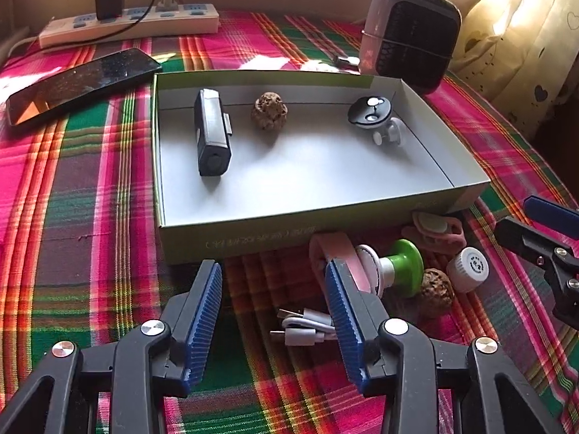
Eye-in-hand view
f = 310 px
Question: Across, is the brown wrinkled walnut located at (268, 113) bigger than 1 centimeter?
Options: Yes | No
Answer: Yes

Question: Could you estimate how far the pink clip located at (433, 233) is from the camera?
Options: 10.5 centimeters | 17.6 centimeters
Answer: 17.6 centimeters

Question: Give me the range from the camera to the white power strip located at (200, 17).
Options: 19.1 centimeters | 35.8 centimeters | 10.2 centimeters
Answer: 35.8 centimeters

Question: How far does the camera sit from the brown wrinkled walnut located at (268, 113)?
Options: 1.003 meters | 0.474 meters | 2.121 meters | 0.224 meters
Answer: 0.224 meters

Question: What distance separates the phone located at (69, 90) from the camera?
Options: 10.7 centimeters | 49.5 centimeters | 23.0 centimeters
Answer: 23.0 centimeters

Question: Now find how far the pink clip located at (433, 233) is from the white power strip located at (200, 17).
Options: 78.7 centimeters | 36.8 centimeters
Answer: 36.8 centimeters

